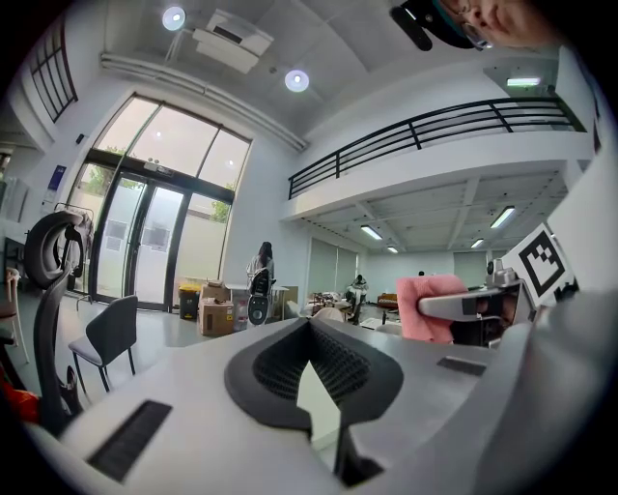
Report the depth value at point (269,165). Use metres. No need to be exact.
3.6
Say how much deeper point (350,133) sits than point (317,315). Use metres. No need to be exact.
1.5
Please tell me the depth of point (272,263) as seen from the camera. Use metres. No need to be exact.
2.3
